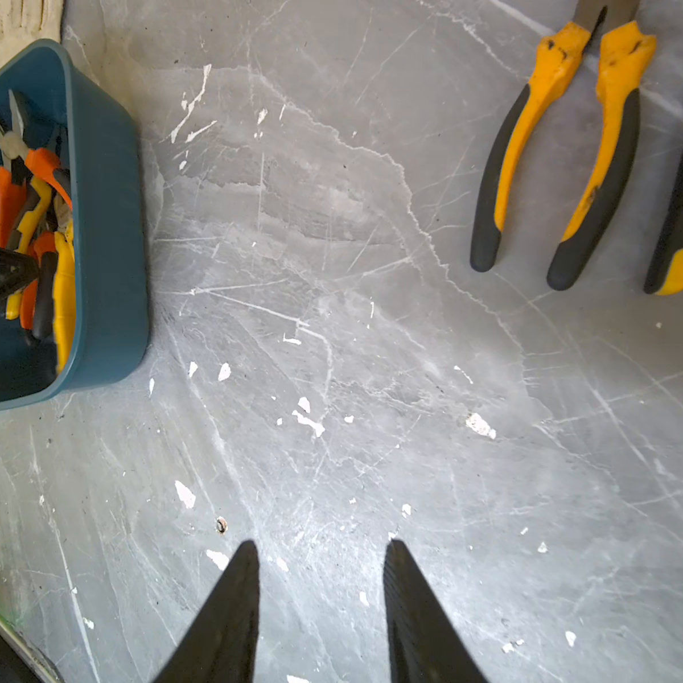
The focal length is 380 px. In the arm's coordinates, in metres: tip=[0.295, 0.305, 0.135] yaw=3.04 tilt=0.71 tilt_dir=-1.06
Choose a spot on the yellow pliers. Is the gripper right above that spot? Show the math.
Yellow pliers: pixel (626, 46)
Spot straight below the gripper: (419, 467)
Error right in the image ~ 0.094 m
Error up in the image ~ 0.177 m
Image right, in the arm's axes = (cos(yaw), sin(yaw)) = (cos(3.04), sin(3.04)) = (-0.995, 0.101)
Image up, in the arm's axes = (-sin(yaw), cos(yaw)) = (-0.101, -0.995)
Move = error right * image right + error up * image up = 0.094 * (-0.995, 0.101) + 0.177 * (-0.101, -0.995) = (-0.111, -0.167) m
Target = tip + move = (0.295, 0.305) + (-0.111, -0.167) = (0.184, 0.138) m
Distance to move = sqrt((-0.111)**2 + (-0.167)**2) = 0.201 m
Lined up (within 0.02 m)? 0.201 >= 0.02, so no
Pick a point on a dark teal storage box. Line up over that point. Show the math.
Dark teal storage box: pixel (3, 373)
Spot straight below the gripper: (419, 467)
Error right in the image ~ -0.308 m
Error up in the image ~ 0.047 m
Image right, in the arm's axes = (cos(yaw), sin(yaw)) = (cos(3.04), sin(3.04)) = (-0.995, 0.101)
Image up, in the arm's axes = (-sin(yaw), cos(yaw)) = (-0.101, -0.995)
Move = error right * image right + error up * image up = -0.308 * (-0.995, 0.101) + 0.047 * (-0.101, -0.995) = (0.302, -0.078) m
Target = tip + move = (0.295, 0.305) + (0.302, -0.078) = (0.597, 0.227) m
Distance to move = sqrt(0.302**2 + (-0.078)**2) = 0.312 m
Lined up to begin with (within 0.02 m)? 0.312 >= 0.02, so no
